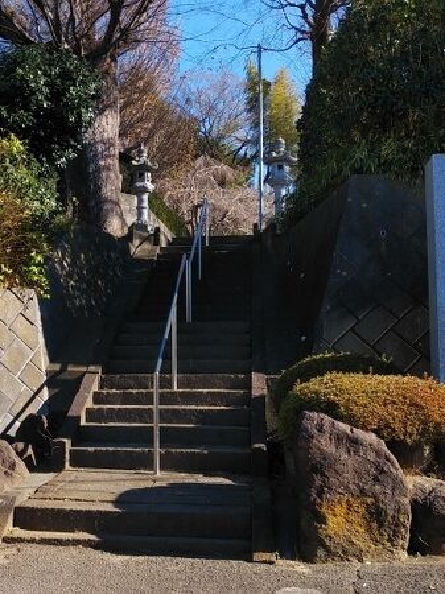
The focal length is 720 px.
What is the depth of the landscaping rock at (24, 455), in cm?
741.4
